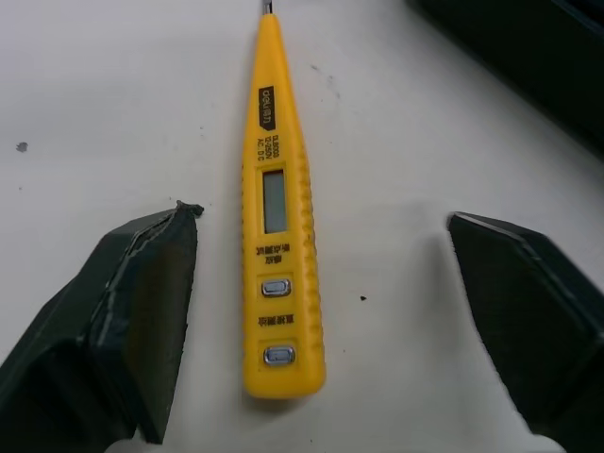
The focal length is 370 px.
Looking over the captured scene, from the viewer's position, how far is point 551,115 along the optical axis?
0.383ft

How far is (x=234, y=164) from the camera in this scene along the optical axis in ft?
0.366

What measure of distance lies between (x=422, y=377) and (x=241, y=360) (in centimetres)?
4.5

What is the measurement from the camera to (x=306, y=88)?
121 millimetres

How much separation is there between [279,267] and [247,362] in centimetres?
2.3

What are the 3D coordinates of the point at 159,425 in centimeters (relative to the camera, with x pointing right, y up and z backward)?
(-2.6, -3.6, -6.6)

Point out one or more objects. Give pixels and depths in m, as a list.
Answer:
- yellow tester pen [277,217]: 0.093 m

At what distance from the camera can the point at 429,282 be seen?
0.099m

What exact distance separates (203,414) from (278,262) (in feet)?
0.132

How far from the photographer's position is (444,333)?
0.094 metres

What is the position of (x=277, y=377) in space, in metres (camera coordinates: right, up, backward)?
(-0.005, -0.033, -0.080)

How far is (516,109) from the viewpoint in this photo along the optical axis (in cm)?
12.1

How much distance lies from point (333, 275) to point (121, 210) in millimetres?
64

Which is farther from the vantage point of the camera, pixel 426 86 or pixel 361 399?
pixel 426 86

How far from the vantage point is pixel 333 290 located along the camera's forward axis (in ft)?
0.322

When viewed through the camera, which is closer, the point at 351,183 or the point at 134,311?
the point at 134,311

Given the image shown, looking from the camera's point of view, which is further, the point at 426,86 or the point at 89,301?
the point at 426,86

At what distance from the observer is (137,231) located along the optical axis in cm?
7.1
